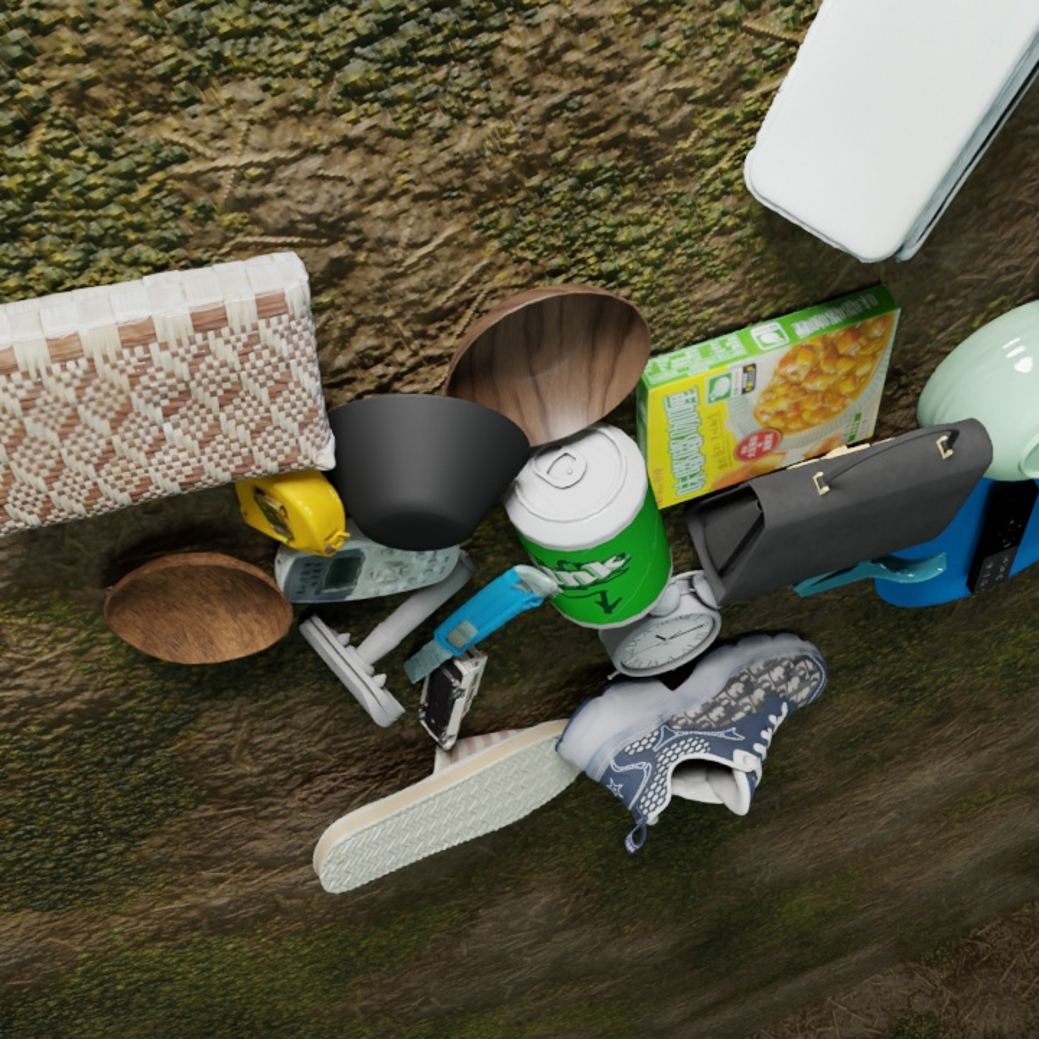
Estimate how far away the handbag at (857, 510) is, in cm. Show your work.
Edges: (695, 551), (992, 456)
True size across the line of sight: about 20.4 cm
Apparent size = sqrt((992 - 695)^2 + (551 - 456)^2) = 312 px
Focal length: about 1320 px
Depth = focal length * true size / apparent size = 1320 * 20.4 / 312 = 86.3 cm
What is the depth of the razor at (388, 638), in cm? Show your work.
Edges: (339, 679), (475, 567)
True size across the line of sight: about 11.6 cm
Apparent size = sqrt((475 - 339)^2 + (679 - 567)^2) = 176 px
Depth = focal length * true size / apparent size = 1320 * 11.6 / 176 = 87.0 cm
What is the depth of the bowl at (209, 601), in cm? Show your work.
Edges: (104, 607), (292, 608)
True size across the line of sight: about 11.2 cm
Apparent size = sqrt((292 - 104)^2 + (608 - 607)^2) = 188 px
Depth = focal length * true size / apparent size = 1320 * 11.2 / 188 = 78.6 cm
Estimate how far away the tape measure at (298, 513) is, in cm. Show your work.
Edges: (240, 513), (344, 513)
True size across the line of sight: about 5.6 cm
Apparent size = 344 - 240 = 104 px
Depth = focal length * true size / apparent size = 1320 * 5.6 / 104 = 71.1 cm
